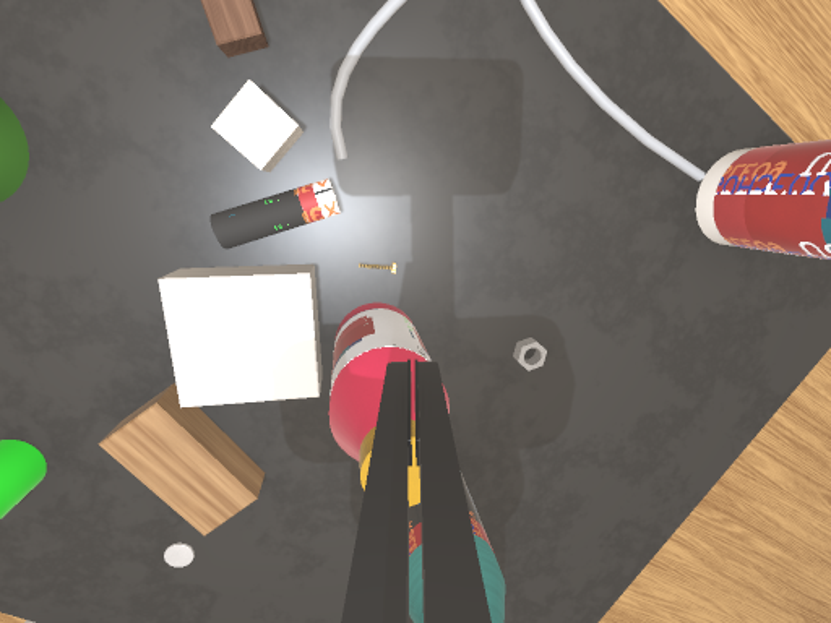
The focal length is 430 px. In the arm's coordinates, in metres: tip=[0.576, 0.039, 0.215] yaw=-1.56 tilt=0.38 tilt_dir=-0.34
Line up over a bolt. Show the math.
Bolt: pixel (382, 266)
Spot straight below the gripper: (374, 267)
Gap right in the picture ≈ 0.004 m
Gap up in the picture ≈ 0.000 m
Picture right, in the arm's axes = (cos(yaw), sin(yaw)) = (cos(-1.56), sin(-1.56)) = (0.011, -1.000)
Picture up, in the arm's axes = (-sin(yaw), cos(yaw)) = (1.000, 0.011)
Move = gap right × picture right + gap up × picture up = 0.004 × (0.011, -1.000) + 0.000 × (1.000, 0.011) = (0.000, -0.004) m
New position = tip + move = (0.576, 0.039) + (0.000, -0.004) = (0.576, 0.035) m
Length of the move = √(0.000² + (-0.004)²) = 0.004 m
Lined up already (within 0.02 m)? 0.004 < 0.02, so yes
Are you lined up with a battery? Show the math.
Battery: pixel (275, 214)
Spot straight below the gripper: (374, 267)
Gap right in the picture ≈ -0.056 m
Gap up in the picture ≈ 0.034 m
Picture right, in the arm's axes = (cos(yaw), sin(yaw)) = (cos(-1.56), sin(-1.56)) = (0.011, -1.000)
Picture up, in the arm's axes = (-sin(yaw), cos(yaw)) = (1.000, 0.011)
Move = gap right × picture right + gap up × picture up = -0.056 × (0.011, -1.000) + 0.034 × (1.000, 0.011) = (0.033, 0.056) m
New position = tip + move = (0.576, 0.039) + (0.033, 0.056) = (0.609, 0.095) m
Length of the move = √(0.033² + 0.056²) = 0.065 m
Lined up (within 0.02 m)? 0.065 ≥ 0.02, so no
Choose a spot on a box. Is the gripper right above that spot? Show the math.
Box: pixel (242, 333)
Spot straight below the gripper: (374, 267)
Gap right in the picture ≈ -0.077 m
Gap up in the picture ≈ -0.030 m
Picture right, in the arm's axes = (cos(yaw), sin(yaw)) = (cos(-1.56), sin(-1.56)) = (0.011, -1.000)
Picture up, in the arm's axes = (-sin(yaw), cos(yaw)) = (1.000, 0.011)
Move = gap right × picture right + gap up × picture up = -0.077 × (0.011, -1.000) + (-0.030) × (1.000, 0.011) = (-0.031, 0.077) m
New position = tip + move = (0.576, 0.039) + (-0.031, 0.077) = (0.545, 0.116) m
Length of the move = √((-0.031)² + 0.077²) = 0.083 m
Lined up (within 0.02 m)? 0.083 ≥ 0.02, so no
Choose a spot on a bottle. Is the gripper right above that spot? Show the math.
Bottle: pixel (364, 380)
Spot straight below the gripper: (374, 267)
Gap right in the picture ≈ -0.012 m
Gap up in the picture ≈ -0.032 m
Picture right, in the arm's axes = (cos(yaw), sin(yaw)) = (cos(-1.56), sin(-1.56)) = (0.011, -1.000)
Picture up, in the arm's axes = (-sin(yaw), cos(yaw)) = (1.000, 0.011)
Move = gap right × picture right + gap up × picture up = -0.012 × (0.011, -1.000) + (-0.032) × (1.000, 0.011) = (-0.032, 0.012) m
New position = tip + move = (0.576, 0.039) + (-0.032, 0.012) = (0.544, 0.051) m
Length of the move = √((-0.032)² + 0.012²) = 0.034 m
Lined up (within 0.02 m)? 0.034 ≥ 0.02, so no
